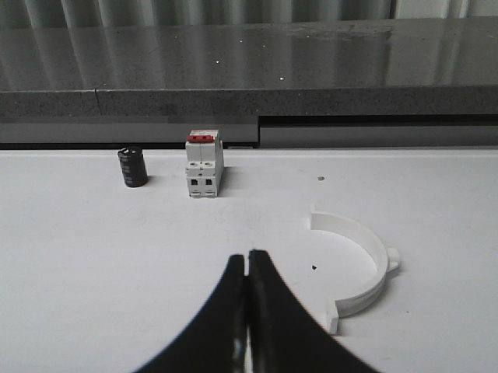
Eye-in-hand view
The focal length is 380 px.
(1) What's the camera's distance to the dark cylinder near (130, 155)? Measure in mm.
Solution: 476 mm
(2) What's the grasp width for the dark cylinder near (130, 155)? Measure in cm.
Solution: 2.8 cm
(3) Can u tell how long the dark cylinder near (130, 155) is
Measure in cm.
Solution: 5.2 cm
